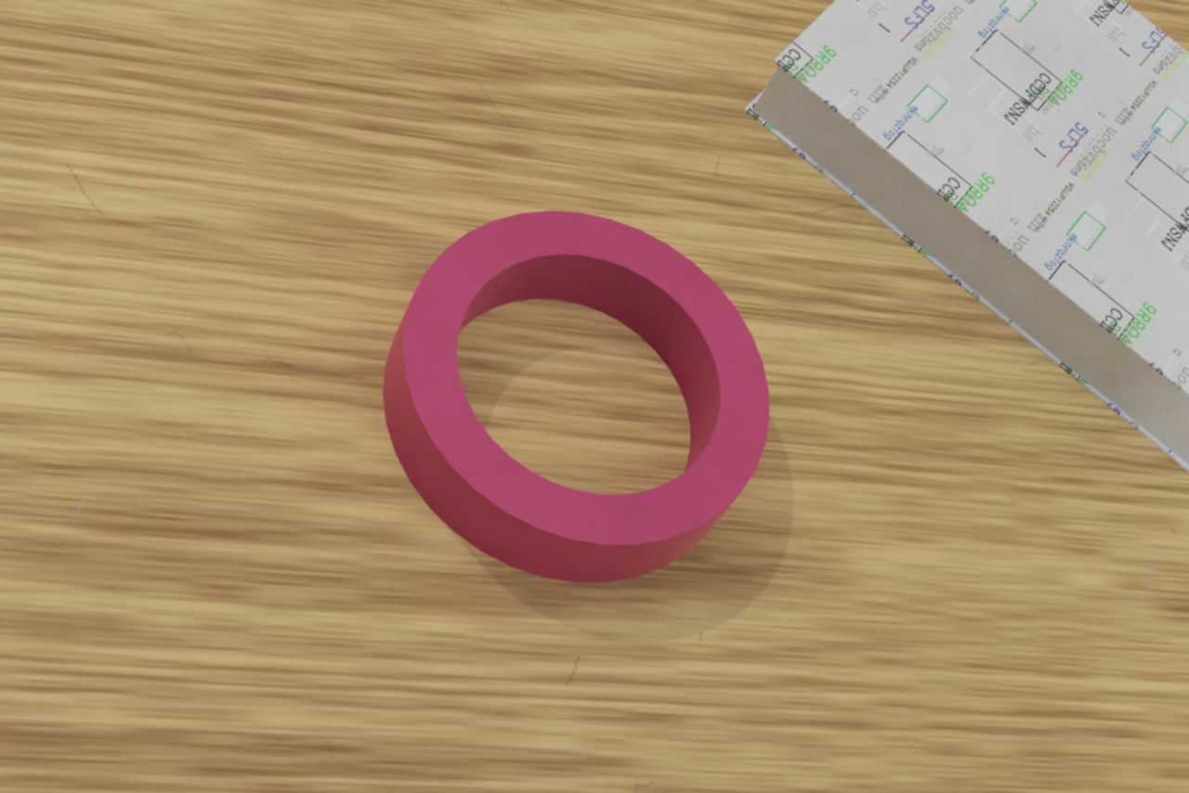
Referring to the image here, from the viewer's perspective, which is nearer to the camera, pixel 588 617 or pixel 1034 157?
pixel 588 617

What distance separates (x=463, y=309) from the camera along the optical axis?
1.861ft

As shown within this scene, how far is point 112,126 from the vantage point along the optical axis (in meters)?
0.590

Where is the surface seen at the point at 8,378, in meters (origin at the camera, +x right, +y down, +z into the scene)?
(-0.152, -0.005, 0.541)

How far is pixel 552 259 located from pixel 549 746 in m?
0.139

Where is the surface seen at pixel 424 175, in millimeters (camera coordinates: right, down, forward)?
(-50, -66, 616)

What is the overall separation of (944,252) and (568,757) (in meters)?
0.218

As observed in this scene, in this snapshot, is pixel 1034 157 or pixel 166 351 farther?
pixel 1034 157

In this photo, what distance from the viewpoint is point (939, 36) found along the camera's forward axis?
67.7 centimetres

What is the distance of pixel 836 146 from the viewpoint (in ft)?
2.156

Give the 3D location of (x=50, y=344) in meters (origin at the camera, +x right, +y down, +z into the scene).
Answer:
(-0.144, -0.014, 0.550)

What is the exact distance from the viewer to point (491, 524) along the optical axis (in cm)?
54.7

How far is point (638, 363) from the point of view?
1.991ft

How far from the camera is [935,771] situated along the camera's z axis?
570mm

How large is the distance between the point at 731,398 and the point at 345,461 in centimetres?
10.9

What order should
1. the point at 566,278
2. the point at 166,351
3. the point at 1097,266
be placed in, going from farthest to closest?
1. the point at 1097,266
2. the point at 566,278
3. the point at 166,351

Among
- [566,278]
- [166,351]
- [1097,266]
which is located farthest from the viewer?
[1097,266]

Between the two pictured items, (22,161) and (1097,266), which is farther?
(1097,266)

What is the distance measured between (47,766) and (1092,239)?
1.164 ft

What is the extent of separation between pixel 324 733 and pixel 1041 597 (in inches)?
8.65

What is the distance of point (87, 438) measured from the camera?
540mm

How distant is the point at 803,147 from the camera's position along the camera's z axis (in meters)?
0.666

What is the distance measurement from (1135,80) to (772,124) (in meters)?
0.128
